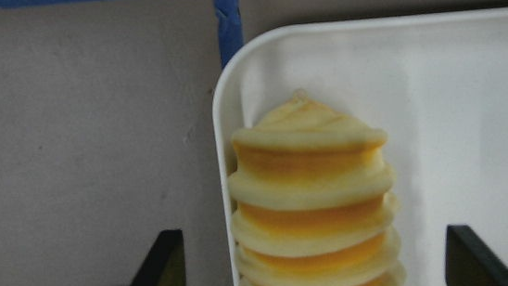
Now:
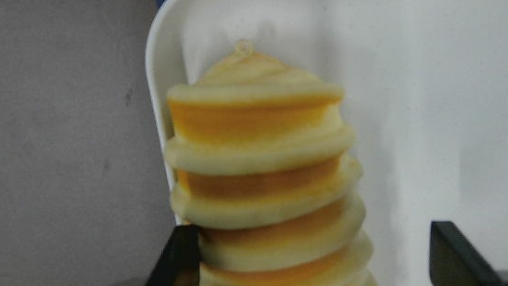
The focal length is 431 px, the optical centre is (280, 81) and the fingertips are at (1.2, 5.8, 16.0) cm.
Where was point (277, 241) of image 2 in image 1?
[331, 267]
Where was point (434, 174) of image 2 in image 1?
[456, 205]
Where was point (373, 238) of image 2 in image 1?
[405, 264]
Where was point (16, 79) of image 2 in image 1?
[86, 118]
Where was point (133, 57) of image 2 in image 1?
[196, 100]
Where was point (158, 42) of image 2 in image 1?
[225, 90]
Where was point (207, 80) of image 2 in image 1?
[271, 125]
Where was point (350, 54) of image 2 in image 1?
[387, 100]
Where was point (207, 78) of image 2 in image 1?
[270, 123]
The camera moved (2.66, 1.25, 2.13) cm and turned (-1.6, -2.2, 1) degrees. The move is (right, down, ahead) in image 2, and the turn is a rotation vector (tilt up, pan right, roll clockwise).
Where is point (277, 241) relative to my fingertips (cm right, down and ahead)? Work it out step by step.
Same point in image 1: (331, 267)
Lens distortion: small
With the camera's turn undone = (331, 267) rotated by (1.6, 2.2, -1) degrees = (350, 253)
Parallax in x = 350 - 277 = 73 px
Pixels from centre = 350 - 280 = 70 px
Depth = (focal length * move right - pixels from centre * move ahead) / parallax = (431 * 2.66 - 70 * 2.13) / 73 = (1146.46 - 149.1) / 73 = 997.36 / 73 = 13.7 cm
Right of the camera = (x - centre x) * depth / focal length = (277 - 280) * 13.7 / 431 = -0.1 cm
Down from the camera = (y - centre y) * depth / focal length = (241 - 81) * 13.7 / 431 = 5.1 cm
From the fingertips = (right, down, depth) - fingertips = (-0.1, 5.1, 13.7) - (1.2, 5.8, 16.0) = (-1.3, -0.7, -2.3) cm
If I closed now, would that point be between the fingertips? yes
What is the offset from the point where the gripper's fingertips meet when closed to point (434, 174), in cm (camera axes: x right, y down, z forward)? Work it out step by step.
Same point in image 1: (456, 205)
Lens distortion: small
With the camera's turn undone = (456, 205) rotated by (1.6, 2.2, -1) degrees = (476, 191)
Parallax in x = 476 - 434 = 42 px
Pixels from centre = 476 - 280 = 196 px
Depth = (focal length * move right - pixels from centre * move ahead) / parallax = (431 * 2.66 - 196 * 2.13) / 42 = (1146.46 - 417.48) / 42 = 728.98 / 42 = 17.4 cm
Right of the camera = (x - centre x) * depth / focal length = (434 - 280) * 17.4 / 431 = 6.2 cm
Down from the camera = (y - centre y) * depth / focal length = (174 - 81) * 17.4 / 431 = 3.8 cm
From the fingertips = (right, down, depth) - fingertips = (6.2, 3.8, 17.4) - (1.2, 5.8, 16.0) = (5.0, -2.0, 1.4) cm
If I closed now, would that point be between the fingertips? no
